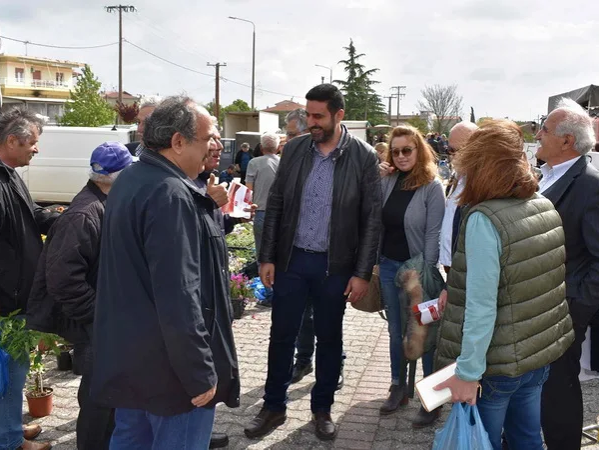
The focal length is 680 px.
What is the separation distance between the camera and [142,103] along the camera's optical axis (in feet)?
17.2

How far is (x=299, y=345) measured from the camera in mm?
5523

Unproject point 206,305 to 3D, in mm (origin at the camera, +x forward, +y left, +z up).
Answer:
(2641, 365, -314)

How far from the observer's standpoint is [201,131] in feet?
8.92

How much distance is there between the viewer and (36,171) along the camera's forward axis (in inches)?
622

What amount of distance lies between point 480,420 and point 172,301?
141cm

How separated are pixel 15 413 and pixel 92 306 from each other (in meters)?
1.04

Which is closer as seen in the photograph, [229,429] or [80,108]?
[229,429]

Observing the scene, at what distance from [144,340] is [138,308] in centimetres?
12

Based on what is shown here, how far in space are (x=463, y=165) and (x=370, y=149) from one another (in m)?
1.54

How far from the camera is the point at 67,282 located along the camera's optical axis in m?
3.38

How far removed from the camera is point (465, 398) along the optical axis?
276 centimetres

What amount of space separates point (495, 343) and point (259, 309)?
524 cm

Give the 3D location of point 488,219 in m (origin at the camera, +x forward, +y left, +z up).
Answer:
(2.71, -0.76, 0.02)

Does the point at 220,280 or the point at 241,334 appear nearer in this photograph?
the point at 220,280

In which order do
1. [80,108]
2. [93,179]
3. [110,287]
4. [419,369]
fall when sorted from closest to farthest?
1. [110,287]
2. [93,179]
3. [419,369]
4. [80,108]

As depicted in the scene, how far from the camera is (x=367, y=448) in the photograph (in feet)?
14.0

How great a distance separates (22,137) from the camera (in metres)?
3.90

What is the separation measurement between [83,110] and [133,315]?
41.8 m

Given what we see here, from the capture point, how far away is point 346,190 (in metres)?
4.29

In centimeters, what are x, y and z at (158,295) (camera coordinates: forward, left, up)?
(244, 51, -25)

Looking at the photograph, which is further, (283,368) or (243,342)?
(243,342)

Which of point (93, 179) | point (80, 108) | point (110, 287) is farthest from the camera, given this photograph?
point (80, 108)
